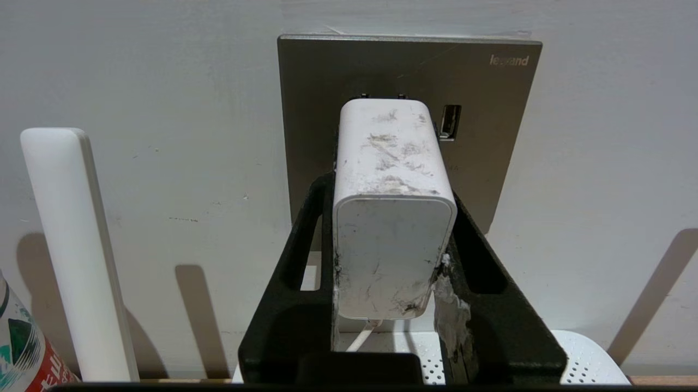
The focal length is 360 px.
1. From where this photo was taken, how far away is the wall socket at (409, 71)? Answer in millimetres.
121 mm
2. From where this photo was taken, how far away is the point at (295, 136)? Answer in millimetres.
132 mm
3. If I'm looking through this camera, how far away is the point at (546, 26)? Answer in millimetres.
124 mm
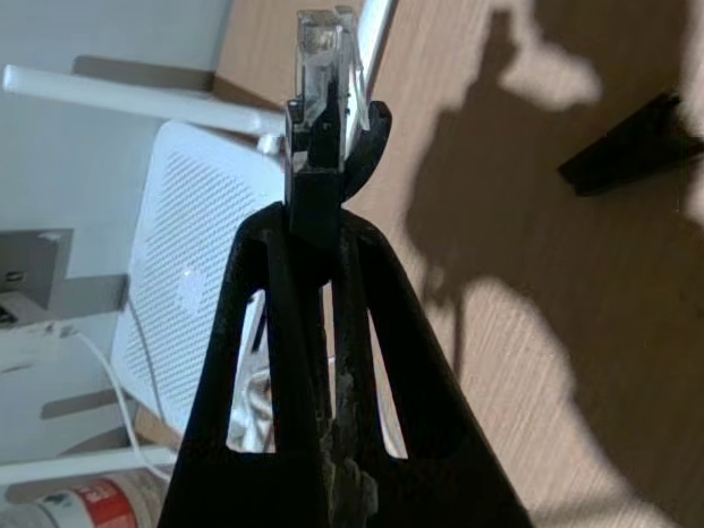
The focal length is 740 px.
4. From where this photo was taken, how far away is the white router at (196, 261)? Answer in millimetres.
512 mm
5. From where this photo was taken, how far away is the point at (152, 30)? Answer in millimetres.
444 mm
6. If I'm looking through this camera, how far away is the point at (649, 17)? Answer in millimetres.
373 mm
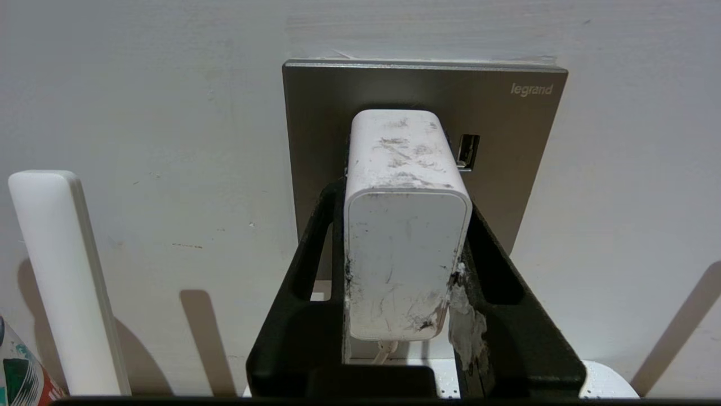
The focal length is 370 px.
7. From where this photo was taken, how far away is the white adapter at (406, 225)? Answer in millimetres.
90 mm
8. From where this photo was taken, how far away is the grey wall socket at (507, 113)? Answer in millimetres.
120 mm
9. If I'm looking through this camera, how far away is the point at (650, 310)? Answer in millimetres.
183 mm
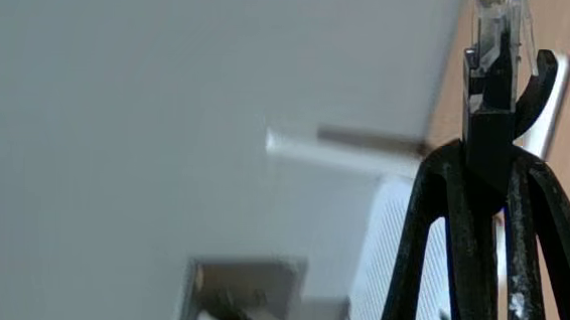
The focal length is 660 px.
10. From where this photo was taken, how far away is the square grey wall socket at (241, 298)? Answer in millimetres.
516 mm
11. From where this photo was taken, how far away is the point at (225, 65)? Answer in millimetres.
466 mm
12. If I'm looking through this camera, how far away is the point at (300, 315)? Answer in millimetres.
544 mm
